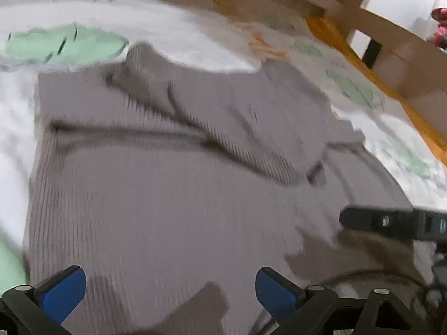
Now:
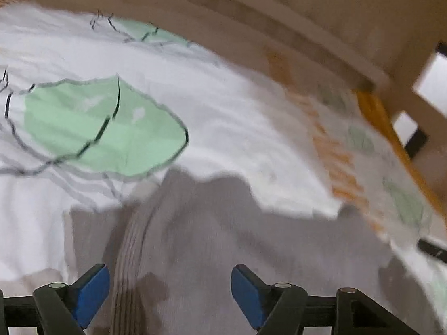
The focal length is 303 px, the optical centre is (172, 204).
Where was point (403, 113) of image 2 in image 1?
[356, 31]
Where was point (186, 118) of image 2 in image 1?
[129, 36]
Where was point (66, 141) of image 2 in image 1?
[36, 55]
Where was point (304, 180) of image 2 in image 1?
[234, 64]
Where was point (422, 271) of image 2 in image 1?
[371, 129]
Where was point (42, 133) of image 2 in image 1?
[18, 54]
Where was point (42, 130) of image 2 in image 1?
[18, 53]
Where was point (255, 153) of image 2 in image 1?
[188, 50]
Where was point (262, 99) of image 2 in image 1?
[201, 23]
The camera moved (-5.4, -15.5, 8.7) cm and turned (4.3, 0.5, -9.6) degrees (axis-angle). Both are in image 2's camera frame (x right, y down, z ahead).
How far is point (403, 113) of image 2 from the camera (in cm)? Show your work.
Match in image 1: (356, 31)
Lens distortion: too large to triangulate
Depth by eye ≈ 90.6 cm
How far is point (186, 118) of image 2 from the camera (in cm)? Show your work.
Match in image 1: (129, 36)
Lens distortion: too large to triangulate
Depth by eye ≈ 43.0 cm
